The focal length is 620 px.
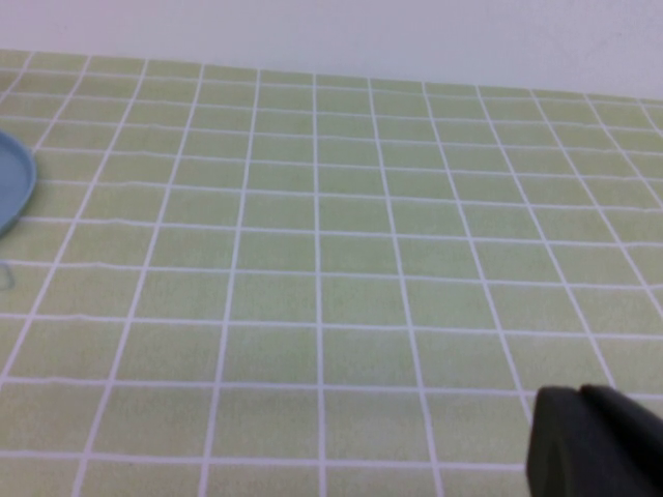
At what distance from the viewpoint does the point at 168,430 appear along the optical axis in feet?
0.914

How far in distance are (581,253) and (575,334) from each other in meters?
0.077

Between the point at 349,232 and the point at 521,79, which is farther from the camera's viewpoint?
the point at 521,79

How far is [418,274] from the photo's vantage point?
37.3 cm

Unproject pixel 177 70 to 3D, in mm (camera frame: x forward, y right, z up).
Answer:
(551, -128, 163)

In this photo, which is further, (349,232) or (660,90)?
(660,90)

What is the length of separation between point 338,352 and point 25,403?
14.7cm

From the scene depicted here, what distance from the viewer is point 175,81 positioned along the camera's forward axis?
535mm

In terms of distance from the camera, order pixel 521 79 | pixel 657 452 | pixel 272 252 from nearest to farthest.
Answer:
1. pixel 657 452
2. pixel 272 252
3. pixel 521 79

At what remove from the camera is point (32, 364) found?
29.9 cm

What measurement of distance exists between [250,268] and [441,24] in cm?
31.2

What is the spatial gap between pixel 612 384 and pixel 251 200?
0.241 metres

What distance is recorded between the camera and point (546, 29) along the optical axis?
54.9 centimetres

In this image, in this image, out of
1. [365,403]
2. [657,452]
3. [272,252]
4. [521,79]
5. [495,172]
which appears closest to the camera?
[657,452]

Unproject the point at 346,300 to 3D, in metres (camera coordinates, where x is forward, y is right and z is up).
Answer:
(0.351, 0.013, -0.025)

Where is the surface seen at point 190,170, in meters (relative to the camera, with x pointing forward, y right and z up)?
(0.438, -0.093, 0.060)

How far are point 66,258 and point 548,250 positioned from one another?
29.3 centimetres

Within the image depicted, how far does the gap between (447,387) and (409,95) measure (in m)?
0.322

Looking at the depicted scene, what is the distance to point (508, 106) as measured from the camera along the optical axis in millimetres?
556

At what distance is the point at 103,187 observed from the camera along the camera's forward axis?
41.3 centimetres

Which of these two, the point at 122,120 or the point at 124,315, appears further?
the point at 122,120

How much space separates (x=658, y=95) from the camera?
592 mm

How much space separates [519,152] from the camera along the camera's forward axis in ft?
1.627
